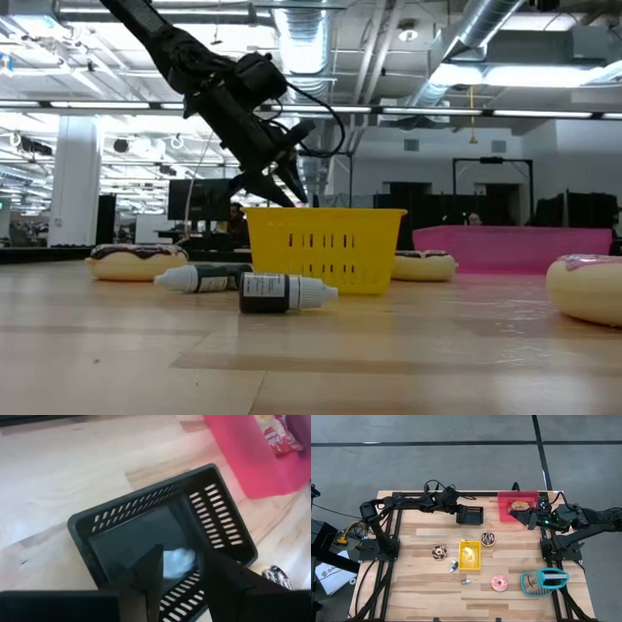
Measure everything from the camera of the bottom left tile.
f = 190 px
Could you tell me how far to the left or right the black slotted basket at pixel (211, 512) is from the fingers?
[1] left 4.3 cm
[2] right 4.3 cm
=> 2
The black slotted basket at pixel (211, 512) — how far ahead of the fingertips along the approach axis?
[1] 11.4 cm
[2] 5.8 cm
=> 1
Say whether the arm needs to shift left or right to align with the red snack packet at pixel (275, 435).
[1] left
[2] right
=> 2
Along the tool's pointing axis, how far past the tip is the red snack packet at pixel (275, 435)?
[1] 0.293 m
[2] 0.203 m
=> 1
